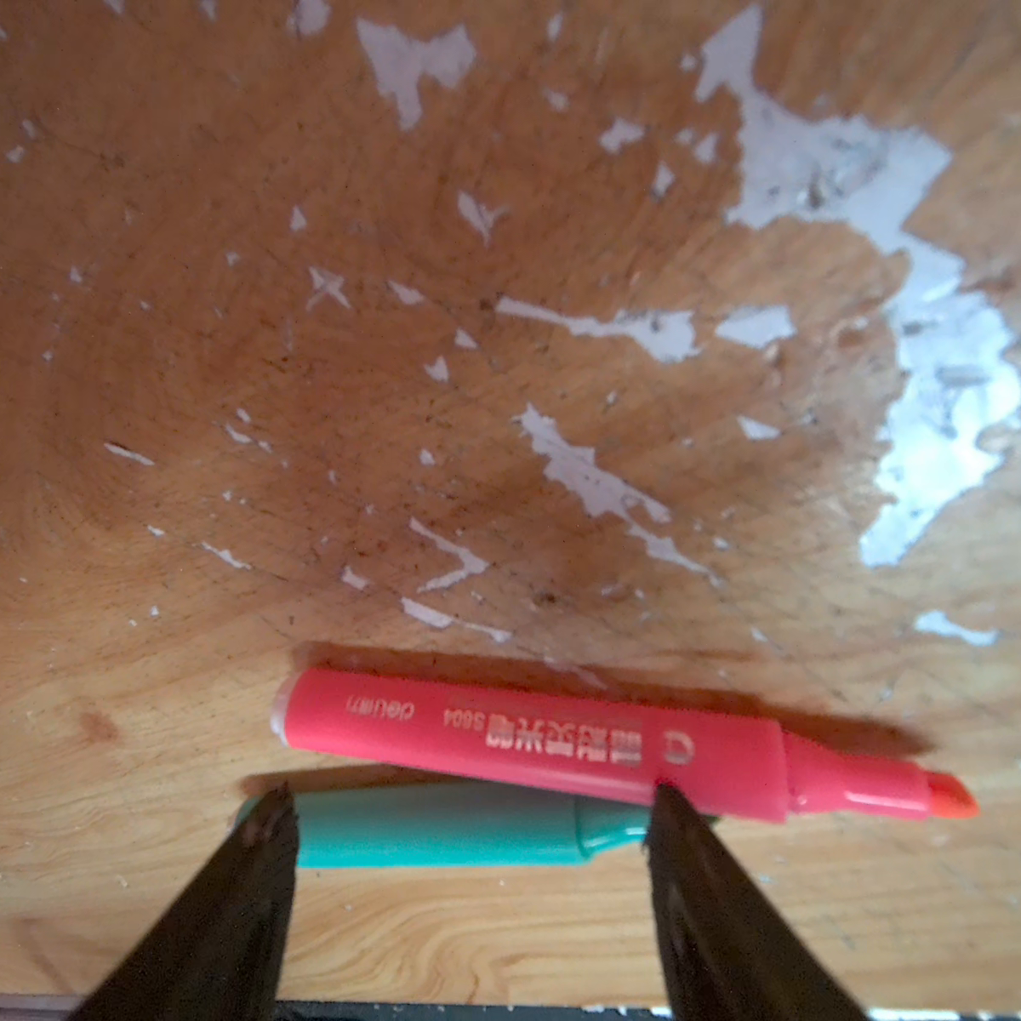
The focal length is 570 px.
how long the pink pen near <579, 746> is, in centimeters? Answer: 12.6
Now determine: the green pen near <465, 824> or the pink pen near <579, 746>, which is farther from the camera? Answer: green pen
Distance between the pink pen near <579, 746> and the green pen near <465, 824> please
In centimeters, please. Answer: 3.8
